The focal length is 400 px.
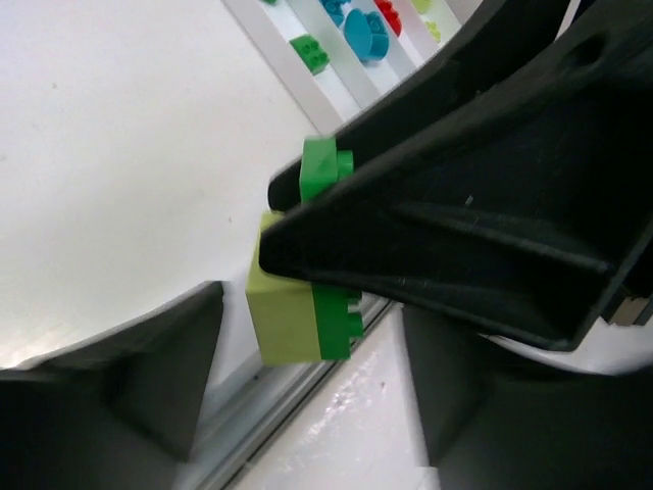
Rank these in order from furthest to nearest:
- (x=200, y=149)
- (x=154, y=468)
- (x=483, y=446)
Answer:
1. (x=200, y=149)
2. (x=154, y=468)
3. (x=483, y=446)

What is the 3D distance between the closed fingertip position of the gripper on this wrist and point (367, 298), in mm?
295

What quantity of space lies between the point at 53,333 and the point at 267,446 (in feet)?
0.611

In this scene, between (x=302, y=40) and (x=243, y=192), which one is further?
(x=302, y=40)

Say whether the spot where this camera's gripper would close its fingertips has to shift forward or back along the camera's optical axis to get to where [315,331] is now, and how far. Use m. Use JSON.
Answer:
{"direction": "back", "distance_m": 0.030}

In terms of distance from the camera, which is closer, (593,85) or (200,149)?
(593,85)

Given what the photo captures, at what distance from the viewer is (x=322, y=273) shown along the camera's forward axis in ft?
0.325

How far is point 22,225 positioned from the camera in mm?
289

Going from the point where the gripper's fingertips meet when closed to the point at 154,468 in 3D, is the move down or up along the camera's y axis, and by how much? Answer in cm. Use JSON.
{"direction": "down", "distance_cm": 2.9}

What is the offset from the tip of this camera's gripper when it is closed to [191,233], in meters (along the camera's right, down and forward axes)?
(-0.113, -0.030, 0.202)

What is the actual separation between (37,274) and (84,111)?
141mm

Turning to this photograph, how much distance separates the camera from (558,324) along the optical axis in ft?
0.318

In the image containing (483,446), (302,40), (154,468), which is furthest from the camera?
(302,40)

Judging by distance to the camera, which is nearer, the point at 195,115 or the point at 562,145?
the point at 562,145

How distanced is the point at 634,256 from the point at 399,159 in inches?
2.04

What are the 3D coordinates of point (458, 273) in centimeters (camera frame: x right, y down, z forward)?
(3.3, 0.6, 9.9)

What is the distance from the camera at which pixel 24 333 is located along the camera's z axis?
0.272 meters

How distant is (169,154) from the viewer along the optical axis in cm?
36.0

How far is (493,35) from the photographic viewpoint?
11.1 centimetres

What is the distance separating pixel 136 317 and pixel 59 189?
11.6cm

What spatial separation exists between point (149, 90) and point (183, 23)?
0.303 ft

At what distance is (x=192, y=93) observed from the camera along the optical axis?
15.30 inches

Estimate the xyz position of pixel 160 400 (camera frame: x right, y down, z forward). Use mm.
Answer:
(-35, 32, 85)

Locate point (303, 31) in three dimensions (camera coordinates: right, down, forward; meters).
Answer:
(-0.028, -0.266, 0.486)

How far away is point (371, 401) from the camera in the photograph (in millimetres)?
392

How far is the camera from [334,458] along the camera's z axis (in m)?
0.356

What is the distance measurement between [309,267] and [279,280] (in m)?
0.018
